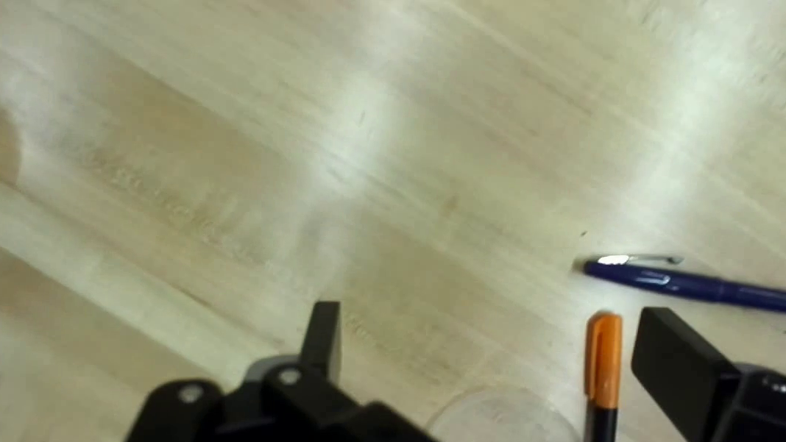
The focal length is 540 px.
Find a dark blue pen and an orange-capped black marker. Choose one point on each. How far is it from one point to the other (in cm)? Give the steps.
Dark blue pen: pixel (723, 290), depth ≈ 23.9 cm
Orange-capped black marker: pixel (606, 360), depth ≈ 25.1 cm
Gap across the image ≈ 5.8 cm
Depth gap = 25.1 - 23.9 = 1.2 cm
Distance = √(gap across the image² + depth gap²) = √(5.8² + 1.2²) = 5.9 cm
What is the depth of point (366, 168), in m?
0.247
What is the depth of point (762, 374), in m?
0.118
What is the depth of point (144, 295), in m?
0.256
